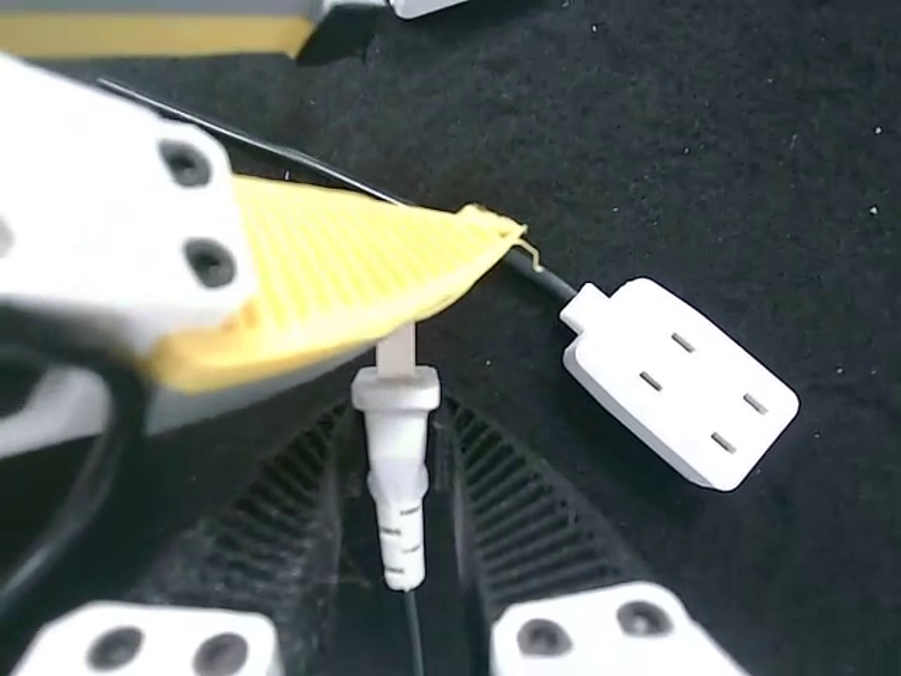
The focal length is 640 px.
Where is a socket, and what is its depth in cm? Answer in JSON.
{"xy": [682, 380], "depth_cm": 15.2}
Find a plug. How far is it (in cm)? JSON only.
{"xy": [400, 465], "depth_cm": 11.8}
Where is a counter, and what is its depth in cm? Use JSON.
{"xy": [787, 169], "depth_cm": 17.6}
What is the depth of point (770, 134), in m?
0.18
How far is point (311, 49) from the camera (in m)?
0.11
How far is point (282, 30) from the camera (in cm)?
10.2
